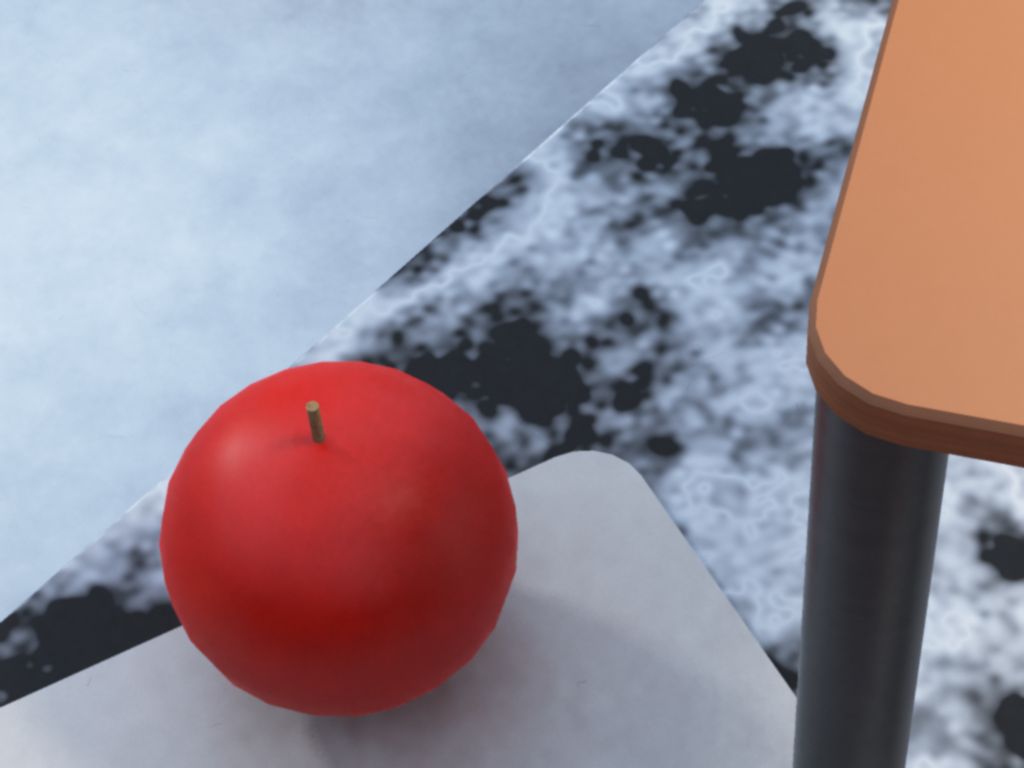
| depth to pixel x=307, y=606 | 44.3cm |
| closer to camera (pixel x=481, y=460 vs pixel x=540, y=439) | Pixel x=481, y=460 |
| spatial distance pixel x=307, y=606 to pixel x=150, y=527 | 9.5cm |
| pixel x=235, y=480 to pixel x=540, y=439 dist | 10.4cm |
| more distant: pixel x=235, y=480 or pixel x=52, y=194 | Pixel x=52, y=194 |
